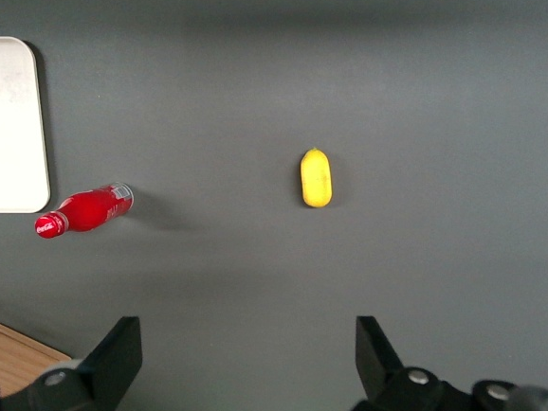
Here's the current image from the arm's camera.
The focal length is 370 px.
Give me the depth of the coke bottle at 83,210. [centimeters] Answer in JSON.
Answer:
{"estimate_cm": 44.6}
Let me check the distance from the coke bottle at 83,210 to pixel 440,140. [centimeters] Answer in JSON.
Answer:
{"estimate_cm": 52.0}
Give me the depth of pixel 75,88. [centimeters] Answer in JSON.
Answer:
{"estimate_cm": 54.7}
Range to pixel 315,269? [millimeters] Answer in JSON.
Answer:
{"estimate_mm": 606}
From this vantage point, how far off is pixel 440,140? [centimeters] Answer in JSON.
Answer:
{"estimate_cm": 56.8}
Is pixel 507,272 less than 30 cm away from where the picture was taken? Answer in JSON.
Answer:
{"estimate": false}
